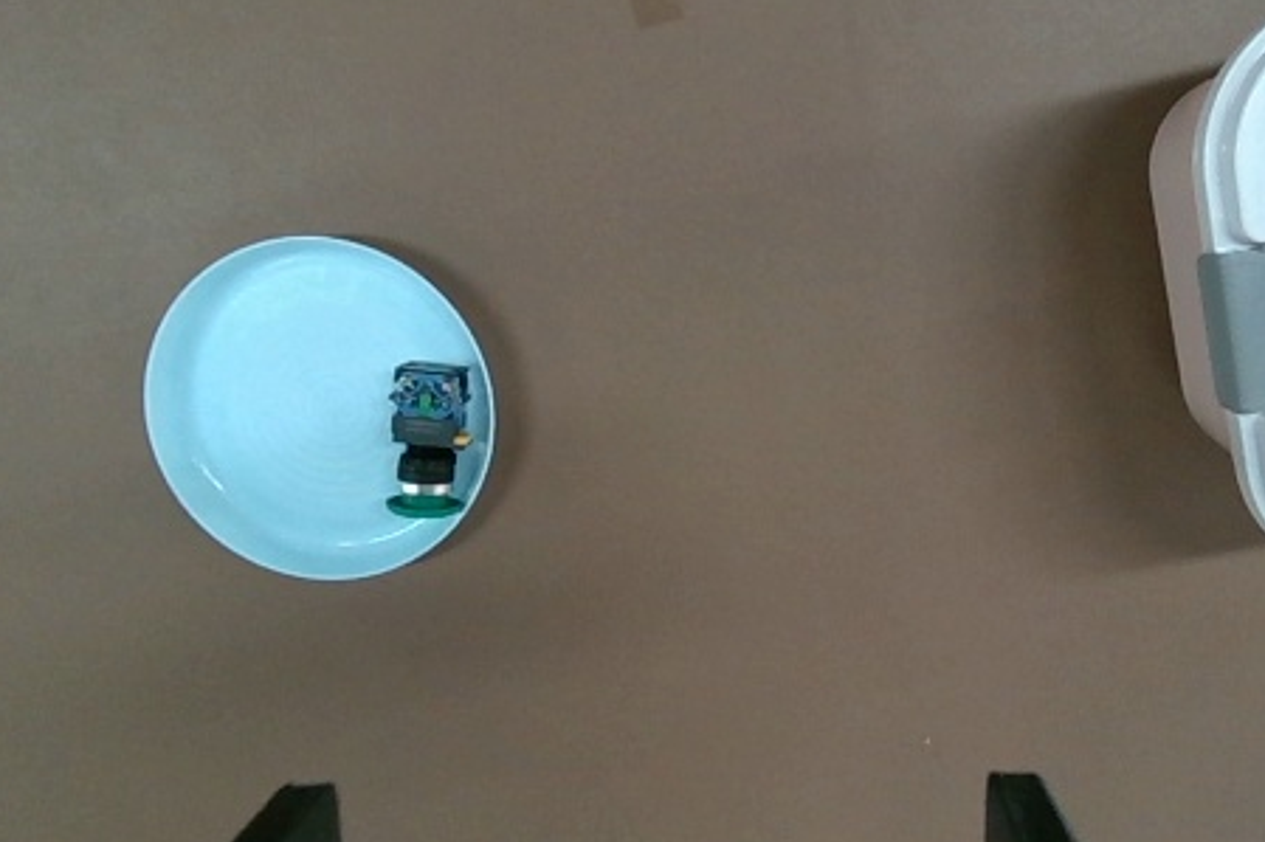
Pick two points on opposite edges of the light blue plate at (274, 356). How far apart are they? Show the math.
True size: about 18.1 cm
Edges: (318, 237), (318, 578)
Apparent size = 578 - 237 = 341 px
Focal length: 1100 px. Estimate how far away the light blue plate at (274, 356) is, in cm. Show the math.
Depth = focal length * true size / apparent size = 1100 * 18.1 / 341 = 58.4 cm
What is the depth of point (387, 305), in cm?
57.1
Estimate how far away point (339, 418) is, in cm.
58.3
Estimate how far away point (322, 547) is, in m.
0.59
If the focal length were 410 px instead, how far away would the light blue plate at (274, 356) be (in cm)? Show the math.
Depth = focal length * true size / apparent size = 410 * 18.1 / 341 = 21.8 cm
